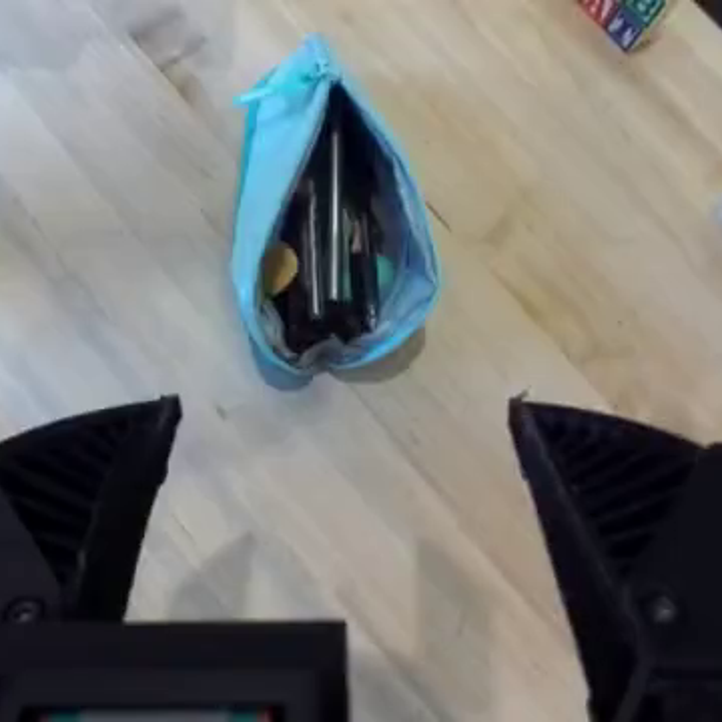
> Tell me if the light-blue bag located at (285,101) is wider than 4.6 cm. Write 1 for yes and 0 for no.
1
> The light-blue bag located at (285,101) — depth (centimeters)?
46.7
